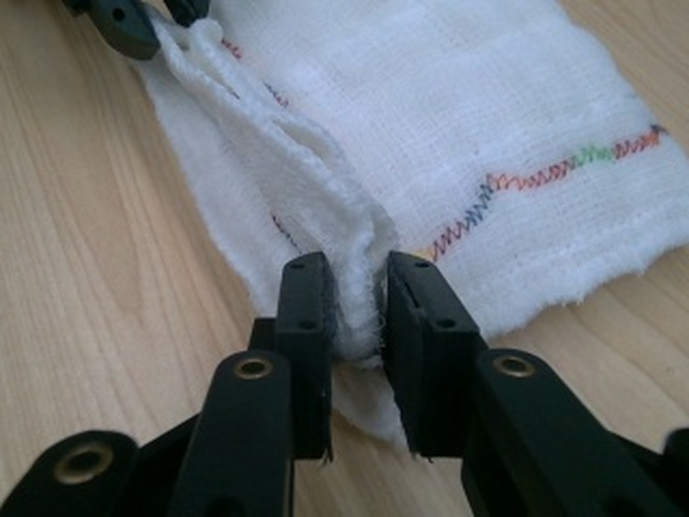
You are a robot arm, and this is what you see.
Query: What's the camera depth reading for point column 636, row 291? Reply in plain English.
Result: The camera is 0.141 m from point column 636, row 291.
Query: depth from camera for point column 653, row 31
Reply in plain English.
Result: Approximately 0.195 m.
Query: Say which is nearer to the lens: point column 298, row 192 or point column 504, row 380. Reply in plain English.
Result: Point column 504, row 380 is nearer the lens.
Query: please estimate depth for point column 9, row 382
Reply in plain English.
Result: Around 0.112 m.
